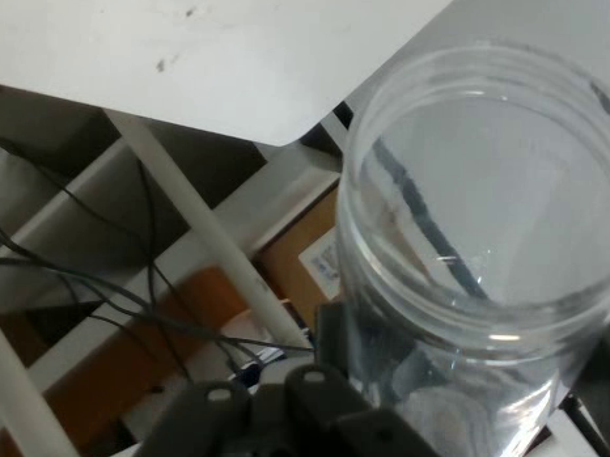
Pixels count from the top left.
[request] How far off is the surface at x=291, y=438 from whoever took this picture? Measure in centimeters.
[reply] 13.8 cm
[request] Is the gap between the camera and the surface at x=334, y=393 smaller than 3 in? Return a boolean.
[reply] false
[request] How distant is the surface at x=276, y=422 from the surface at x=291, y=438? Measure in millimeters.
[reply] 4 mm
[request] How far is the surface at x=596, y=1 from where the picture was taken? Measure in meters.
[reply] 0.944 m
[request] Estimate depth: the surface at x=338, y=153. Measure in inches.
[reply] 51.8 in
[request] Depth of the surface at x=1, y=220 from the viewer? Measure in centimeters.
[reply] 149.3 cm
